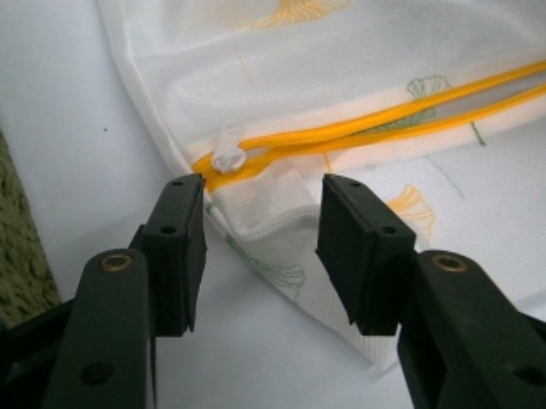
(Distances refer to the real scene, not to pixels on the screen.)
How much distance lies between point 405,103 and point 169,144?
11.9cm

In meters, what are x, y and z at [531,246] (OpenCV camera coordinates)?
(0.117, 0.019, 0.179)

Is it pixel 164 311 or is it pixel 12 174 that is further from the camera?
pixel 12 174

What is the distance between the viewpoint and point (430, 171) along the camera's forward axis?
0.600 ft

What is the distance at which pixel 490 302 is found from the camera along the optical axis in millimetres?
63

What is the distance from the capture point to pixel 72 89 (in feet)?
0.50

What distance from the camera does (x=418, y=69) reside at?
0.657 feet

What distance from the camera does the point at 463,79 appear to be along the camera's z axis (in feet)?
0.68

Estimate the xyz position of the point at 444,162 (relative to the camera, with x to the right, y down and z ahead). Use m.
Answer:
(0.082, -0.020, 0.187)

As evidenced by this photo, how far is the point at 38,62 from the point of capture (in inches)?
6.09

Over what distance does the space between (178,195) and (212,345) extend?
0.06m

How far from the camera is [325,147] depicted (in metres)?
0.17

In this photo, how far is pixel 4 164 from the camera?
0.377ft

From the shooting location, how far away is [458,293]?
0.06 meters

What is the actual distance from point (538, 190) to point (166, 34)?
19.6cm

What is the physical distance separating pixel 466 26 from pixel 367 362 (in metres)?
0.19

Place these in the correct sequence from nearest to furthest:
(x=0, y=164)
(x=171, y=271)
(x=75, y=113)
(x=171, y=271) < (x=0, y=164) < (x=75, y=113)

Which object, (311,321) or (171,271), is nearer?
(171,271)

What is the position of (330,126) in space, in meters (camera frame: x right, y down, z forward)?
(0.025, -0.035, 0.170)

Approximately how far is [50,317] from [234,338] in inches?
2.99

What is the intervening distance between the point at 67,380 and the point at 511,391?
54 millimetres

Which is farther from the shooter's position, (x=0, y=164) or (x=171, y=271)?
(x=0, y=164)

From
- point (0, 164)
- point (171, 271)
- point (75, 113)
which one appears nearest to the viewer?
point (171, 271)
